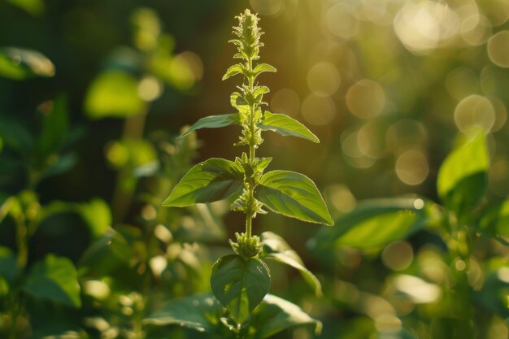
Question: depth from camera for the leaf underside seen at [206, 183]
Answer: 0.460 m

Question: Judging by the image, how wide do you think the pointed leaf seen at [377, 223] is?
Answer: 0.030 m

Question: Which has the lower depth value, the cluster of small buds seen at [246, 245] or the pointed leaf seen at [377, 223]?
Answer: the cluster of small buds

Question: length the leaf underside seen at [206, 183] please
Answer: 0.045 m

Question: How long is the cluster of small buds seen at [246, 245] from one end to the other?
Answer: 0.017 m

